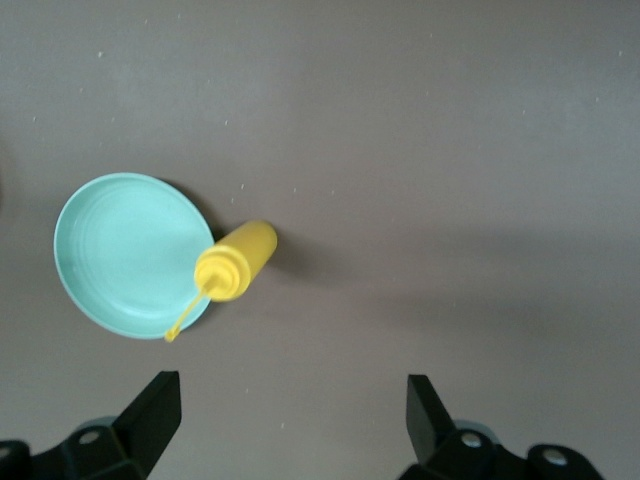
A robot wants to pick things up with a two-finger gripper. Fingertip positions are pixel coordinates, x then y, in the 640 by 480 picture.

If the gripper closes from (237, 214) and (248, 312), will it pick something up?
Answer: Yes

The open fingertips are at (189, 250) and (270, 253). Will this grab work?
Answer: Yes

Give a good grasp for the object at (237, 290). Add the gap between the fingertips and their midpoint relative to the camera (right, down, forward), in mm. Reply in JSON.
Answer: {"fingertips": [[201, 238], [254, 295]], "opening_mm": 68, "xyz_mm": [-83, 23, 342]}

